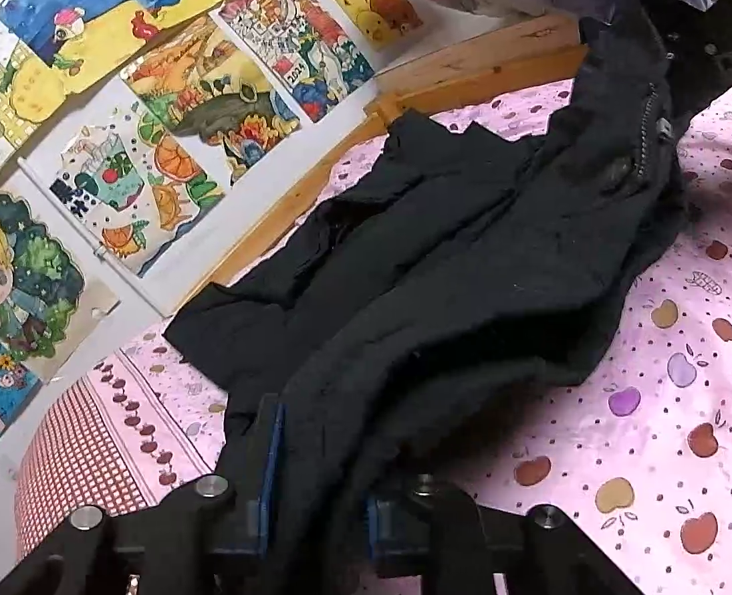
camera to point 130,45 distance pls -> Around 25.2 inches
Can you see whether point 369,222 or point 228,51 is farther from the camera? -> Point 228,51
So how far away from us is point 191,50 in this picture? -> Around 28.6 inches
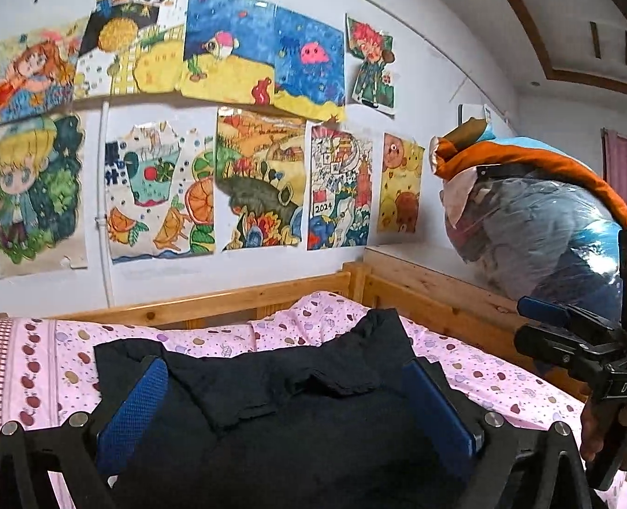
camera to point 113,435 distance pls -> Around 2.2 inches
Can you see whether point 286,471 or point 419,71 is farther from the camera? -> Point 419,71
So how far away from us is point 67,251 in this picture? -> Around 18.1 inches
